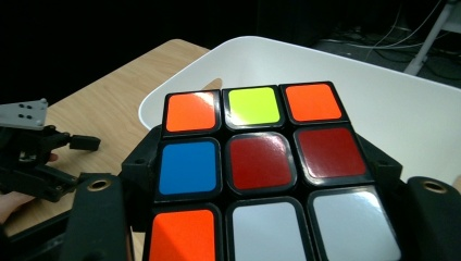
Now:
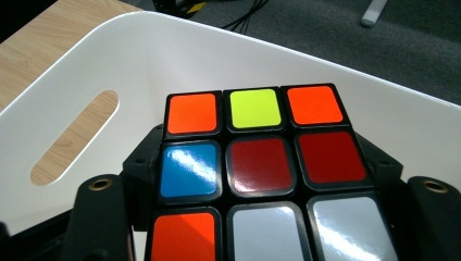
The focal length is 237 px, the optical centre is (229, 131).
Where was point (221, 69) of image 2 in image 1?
[292, 71]
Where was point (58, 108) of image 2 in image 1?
[199, 78]
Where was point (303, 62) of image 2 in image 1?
[344, 62]
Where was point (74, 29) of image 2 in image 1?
[171, 62]
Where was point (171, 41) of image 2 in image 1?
[263, 54]
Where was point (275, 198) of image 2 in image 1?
on the gripper
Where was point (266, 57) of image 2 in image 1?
[323, 60]
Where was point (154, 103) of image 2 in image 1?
hidden
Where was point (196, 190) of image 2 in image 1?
moved
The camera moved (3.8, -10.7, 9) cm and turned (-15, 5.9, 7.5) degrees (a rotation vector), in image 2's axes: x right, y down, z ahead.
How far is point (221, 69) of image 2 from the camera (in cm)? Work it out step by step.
Match in image 1: (292, 71)
Lens distortion: small
With the camera's turn undone = (292, 71) rotated by (15, -5.9, -7.5) degrees = (259, -6)
Parallax in y = -6 - 69 = -75 px
Pixels from centre = -6 - 131 = -137 px
Depth = (focal length * move down - pixels from centre * move ahead) / parallax = (237 * (-10.7) - (-137) * 9) / (-75) = (-2535.9 - (-1233)) / (-75) = -1302.9 / (-75) = 17.4 cm
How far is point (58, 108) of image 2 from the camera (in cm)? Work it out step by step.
Match in image 1: (199, 78)
Lens distortion: small
With the camera's turn undone = (199, 78) rotated by (15, -5.9, -7.5) degrees = (157, 12)
Parallax in x = 157 - 58 = 99 px
Pixels from centre = 157 - 229 = -72 px
Depth = (focal length * move right - pixels from centre * move ahead) / parallax = (237 * 3.8 - (-72) * 9) / 99 = (900.6 - (-648)) / 99 = 1548.6 / 99 = 15.6 cm
